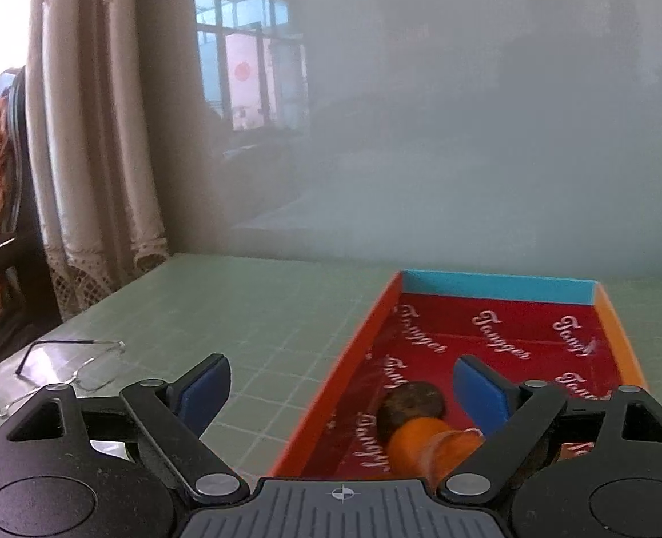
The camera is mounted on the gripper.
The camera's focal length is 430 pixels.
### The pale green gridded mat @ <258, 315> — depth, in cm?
41.3

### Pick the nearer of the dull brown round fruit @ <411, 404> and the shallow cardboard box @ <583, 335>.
dull brown round fruit

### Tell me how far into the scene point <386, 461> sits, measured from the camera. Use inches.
8.8

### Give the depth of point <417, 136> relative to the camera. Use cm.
48.3

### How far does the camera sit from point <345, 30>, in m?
0.470

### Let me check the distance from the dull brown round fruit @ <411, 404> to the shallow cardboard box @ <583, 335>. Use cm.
17.4

